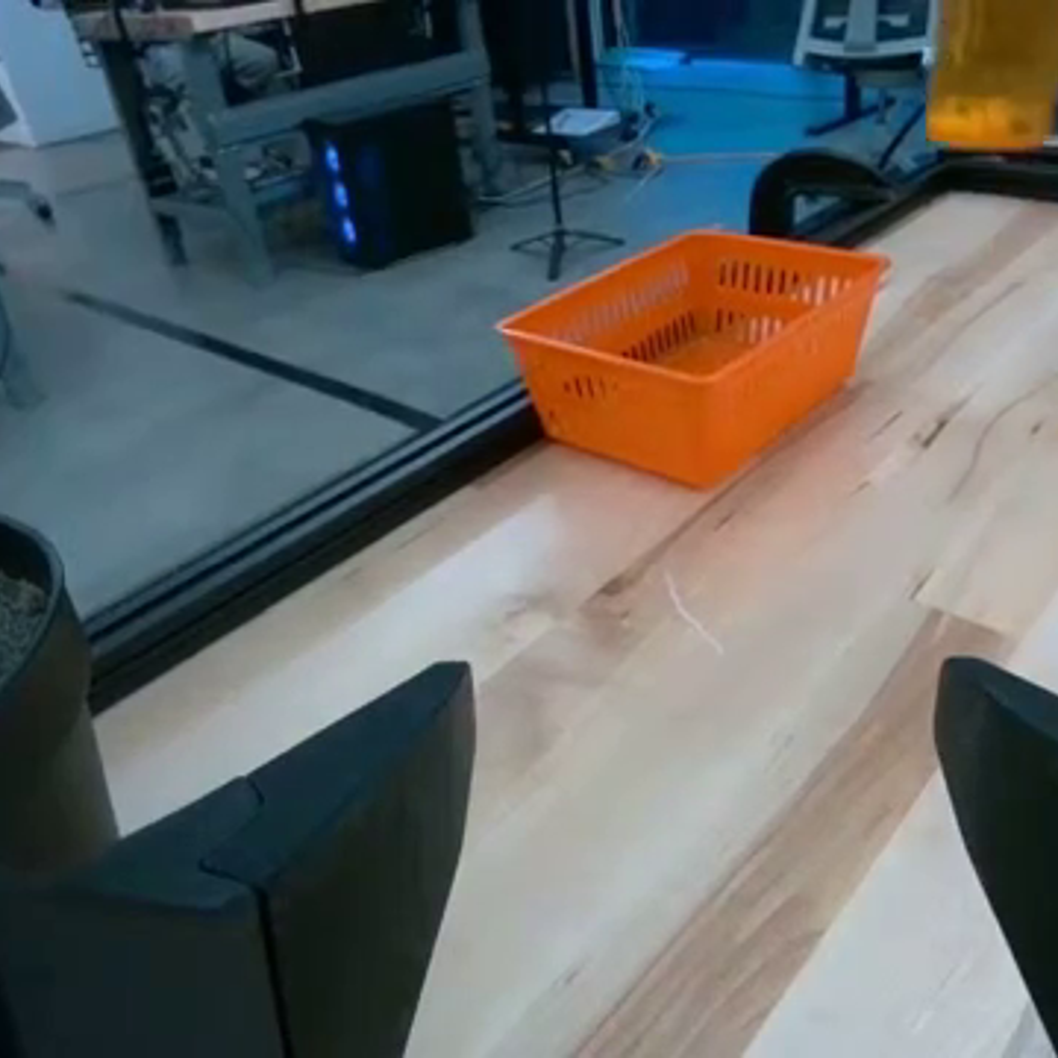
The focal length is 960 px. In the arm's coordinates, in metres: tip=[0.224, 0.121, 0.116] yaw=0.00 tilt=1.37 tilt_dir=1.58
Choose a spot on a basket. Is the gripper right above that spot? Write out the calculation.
Basket: at (695, 348)
Where the gripper would land: below the picture
Error right in the picture ≈ 0.019 m
Error up in the picture ≈ 0.390 m
Picture right, in the arm's axes = (cos(yaw), sin(yaw)) = (cos(0.00), sin(0.00)) = (1.000, 0.000)
Picture up, in the arm's axes = (-sin(yaw), cos(yaw)) = (0.000, 1.000)
Move = error right × picture right + error up × picture up = 0.019 × (1.000, 0.000) + 0.390 × (0.000, 1.000) = (0.019, 0.390) m
Goal = tip + move = (0.224, 0.121) + (0.019, 0.390) = (0.243, 0.511) m
Length of the move = √(0.019² + 0.390²) = 0.390 m
Lined up (within 0.02 m)? 0.390 ≥ 0.02, so no
